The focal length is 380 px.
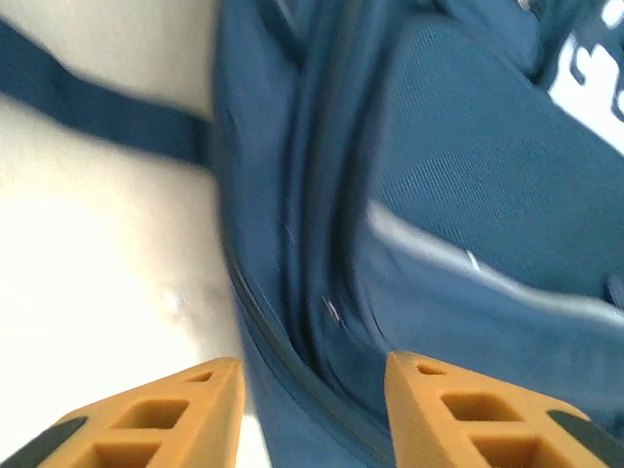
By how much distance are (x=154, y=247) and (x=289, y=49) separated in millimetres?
100

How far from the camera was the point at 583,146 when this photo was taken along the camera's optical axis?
0.762ft

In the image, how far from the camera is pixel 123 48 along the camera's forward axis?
0.15 m

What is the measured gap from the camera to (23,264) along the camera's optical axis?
0.474ft

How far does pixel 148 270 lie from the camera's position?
0.553ft

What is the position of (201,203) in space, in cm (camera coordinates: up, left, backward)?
(1.4, 5.0, -17.7)

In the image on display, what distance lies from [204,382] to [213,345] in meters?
0.12

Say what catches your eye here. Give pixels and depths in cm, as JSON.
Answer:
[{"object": "dark strap", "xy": [98, 111], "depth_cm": 14.9}]

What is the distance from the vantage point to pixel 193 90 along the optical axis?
16.6 cm

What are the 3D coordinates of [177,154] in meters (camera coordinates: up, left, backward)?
(0.035, 0.057, -0.167)

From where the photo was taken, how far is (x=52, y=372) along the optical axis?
15.4 centimetres

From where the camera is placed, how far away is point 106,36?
0.14m

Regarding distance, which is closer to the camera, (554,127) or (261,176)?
(261,176)

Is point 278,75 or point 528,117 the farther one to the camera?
point 528,117

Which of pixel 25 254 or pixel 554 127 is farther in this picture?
pixel 554 127

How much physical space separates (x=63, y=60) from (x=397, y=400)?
15.9 centimetres

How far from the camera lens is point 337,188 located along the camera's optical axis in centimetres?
14.7

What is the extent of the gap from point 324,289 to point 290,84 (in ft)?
0.26
